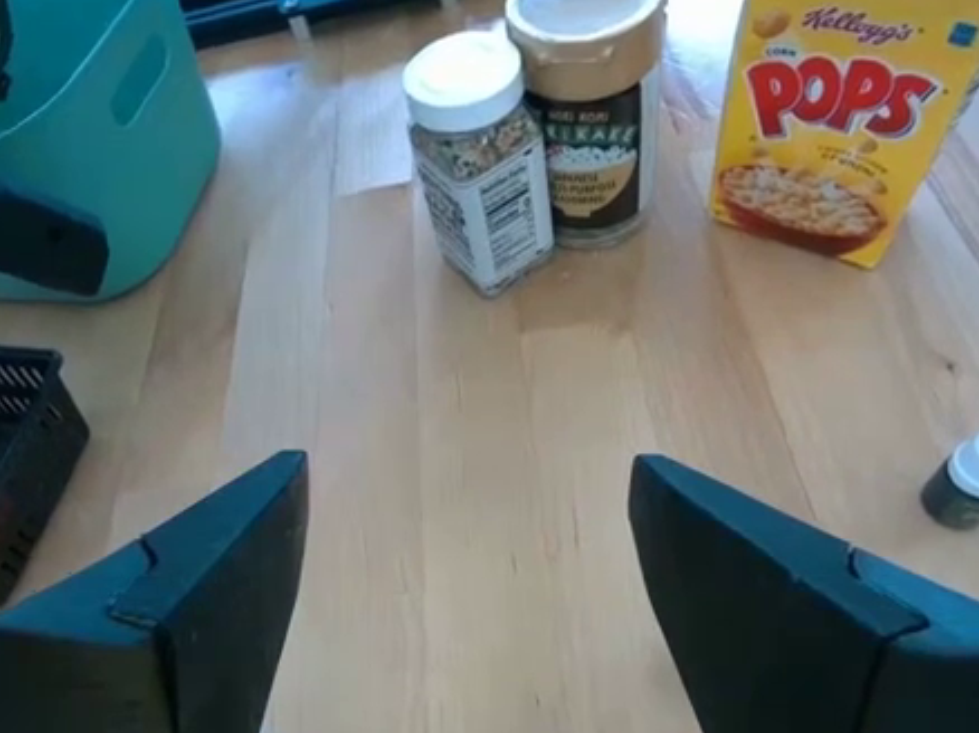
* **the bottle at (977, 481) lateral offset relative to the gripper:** 6.5 in right.
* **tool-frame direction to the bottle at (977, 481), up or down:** Down.
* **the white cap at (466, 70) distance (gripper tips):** 8.0 in.
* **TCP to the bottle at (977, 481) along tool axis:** 3.8 in.
